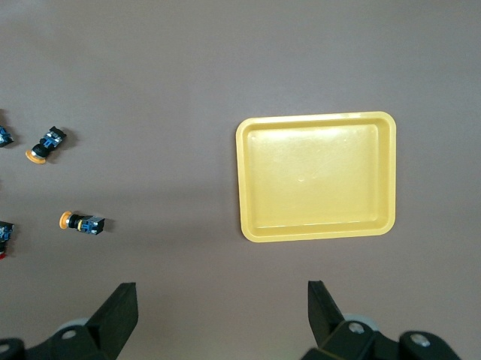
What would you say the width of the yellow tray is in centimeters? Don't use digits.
Thirty-three centimetres
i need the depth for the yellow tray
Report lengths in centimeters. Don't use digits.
Sixty-three centimetres
